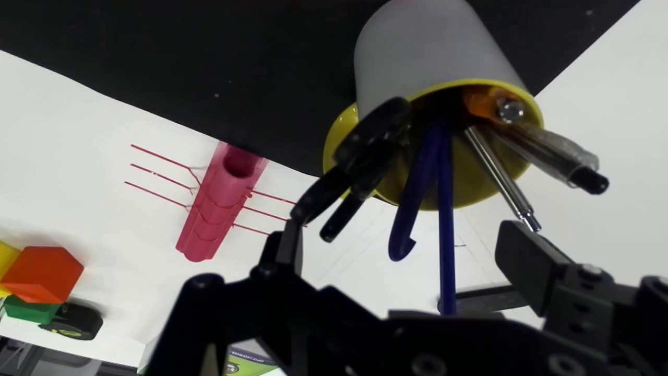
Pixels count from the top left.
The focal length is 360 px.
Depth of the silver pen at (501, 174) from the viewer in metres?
0.168

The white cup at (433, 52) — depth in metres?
0.157

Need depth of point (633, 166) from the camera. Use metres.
0.294

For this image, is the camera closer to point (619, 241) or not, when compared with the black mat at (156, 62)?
no

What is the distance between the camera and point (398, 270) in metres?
0.430

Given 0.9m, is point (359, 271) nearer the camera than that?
yes

